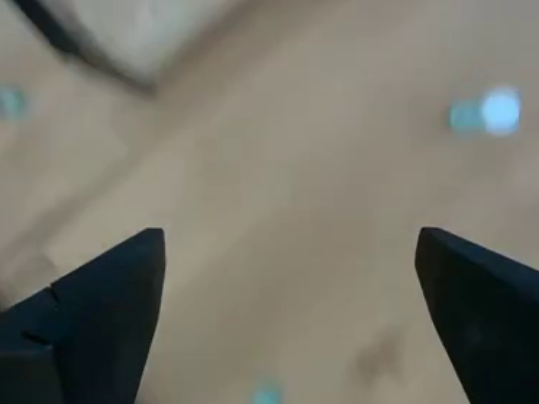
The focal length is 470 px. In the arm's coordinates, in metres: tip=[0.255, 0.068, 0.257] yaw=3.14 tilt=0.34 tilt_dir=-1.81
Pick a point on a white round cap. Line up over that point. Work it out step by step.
White round cap: pixel (503, 99)
Where the gripper would land: (231, 188)
Error right in the picture ≈ 0.186 m
Error up in the picture ≈ 0.063 m
Picture right, in the arm's axes = (cos(yaw), sin(yaw)) = (cos(3.14), sin(3.14)) = (-1.000, 0.002)
Picture up, in the arm's axes = (-sin(yaw), cos(yaw)) = (-0.002, -1.000)
Move = error right × picture right + error up × picture up = 0.186 × (-1.000, 0.002) + 0.063 × (-0.002, -1.000) = (-0.186, -0.063) m
New position = tip + move = (0.255, 0.068) + (-0.186, -0.063) = (0.069, 0.005) m
Length of the move = √((-0.186)² + (-0.063)²) = 0.196 m
Lined up to begin with (within 0.02 m)? 0.196 ≥ 0.02, so no
